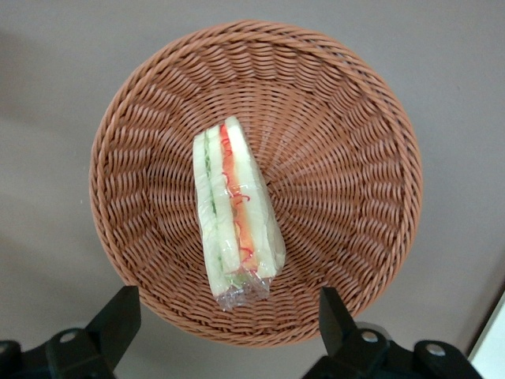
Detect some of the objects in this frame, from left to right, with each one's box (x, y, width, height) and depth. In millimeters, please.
brown wicker basket: [90, 21, 332, 326]; 293 mm
wrapped sandwich: [193, 117, 93, 193]; 211 mm

